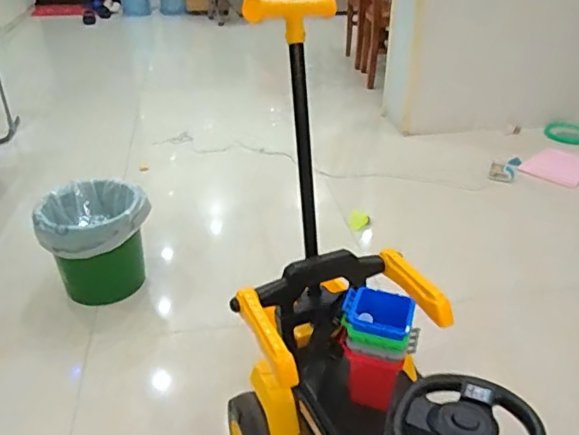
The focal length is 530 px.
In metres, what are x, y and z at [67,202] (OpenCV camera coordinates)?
(-0.610, -0.042, 1.452)

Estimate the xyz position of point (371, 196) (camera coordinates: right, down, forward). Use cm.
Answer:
(32.1, -8.2, 208.1)

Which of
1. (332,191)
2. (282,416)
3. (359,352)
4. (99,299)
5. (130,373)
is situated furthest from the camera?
(332,191)

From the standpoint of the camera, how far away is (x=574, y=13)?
2.212m

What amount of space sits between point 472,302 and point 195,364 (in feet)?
2.610

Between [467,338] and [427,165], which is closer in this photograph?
[467,338]

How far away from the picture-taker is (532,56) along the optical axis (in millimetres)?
2290

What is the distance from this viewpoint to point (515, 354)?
1.367 m

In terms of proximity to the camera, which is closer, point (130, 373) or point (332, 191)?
point (130, 373)

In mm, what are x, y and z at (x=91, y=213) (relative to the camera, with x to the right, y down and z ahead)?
(-559, -11, 1492)

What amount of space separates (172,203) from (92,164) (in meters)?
0.458

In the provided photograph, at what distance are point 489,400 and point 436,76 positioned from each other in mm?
1877

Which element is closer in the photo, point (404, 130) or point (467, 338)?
point (467, 338)

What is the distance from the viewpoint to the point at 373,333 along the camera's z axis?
77.0 cm

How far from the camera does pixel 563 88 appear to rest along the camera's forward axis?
2.340 meters

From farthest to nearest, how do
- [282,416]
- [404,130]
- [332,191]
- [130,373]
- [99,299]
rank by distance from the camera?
[404,130], [332,191], [99,299], [130,373], [282,416]

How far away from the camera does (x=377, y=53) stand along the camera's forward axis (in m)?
2.819

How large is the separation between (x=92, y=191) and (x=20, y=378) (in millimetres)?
528

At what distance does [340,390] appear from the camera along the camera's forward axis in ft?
2.865

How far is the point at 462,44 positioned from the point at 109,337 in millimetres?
1820

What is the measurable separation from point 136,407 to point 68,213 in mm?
603

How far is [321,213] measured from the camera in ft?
6.858

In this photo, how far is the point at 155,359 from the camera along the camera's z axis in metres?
1.257
